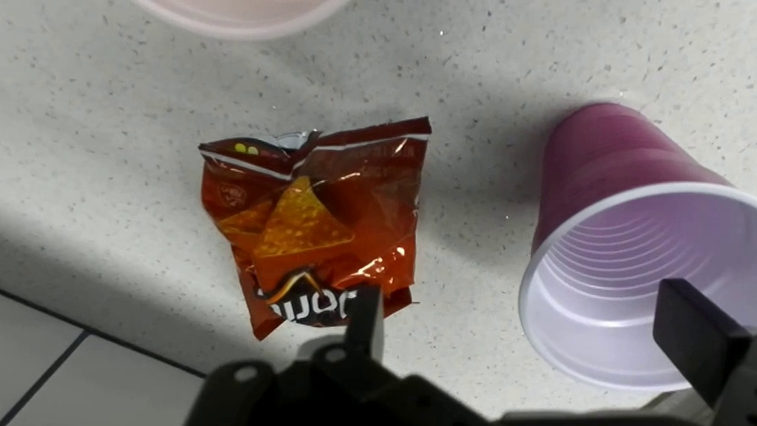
The red-brown chip bag width in centimeters? -> Approximately 9.3 centimetres.
